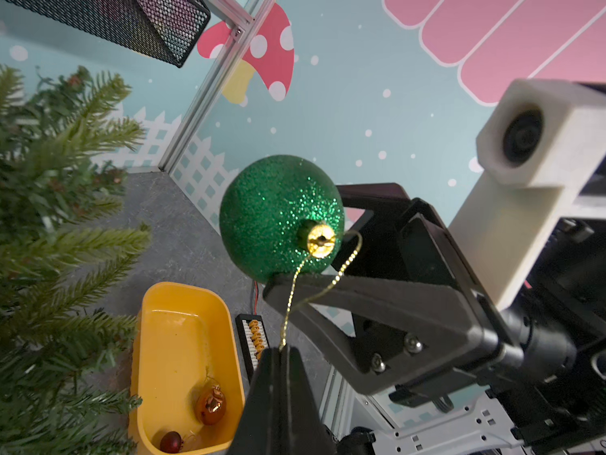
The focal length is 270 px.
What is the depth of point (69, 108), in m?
0.112
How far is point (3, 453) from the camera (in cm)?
13.8
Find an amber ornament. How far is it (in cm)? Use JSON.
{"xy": [211, 405], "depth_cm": 44.1}
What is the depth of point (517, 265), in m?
0.117
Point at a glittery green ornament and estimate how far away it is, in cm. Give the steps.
Location: (279, 213)
Endpoints: (227, 251), (328, 176)
Apparent size = sqrt((328 - 227)**2 + (251 - 176)**2) = 126 px
True size ~ 5.2 cm
Distance = focal length * true size / apparent size = 270 * 5.2 / 126 = 11.1 cm
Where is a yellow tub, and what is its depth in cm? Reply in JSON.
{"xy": [175, 319], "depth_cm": 53.0}
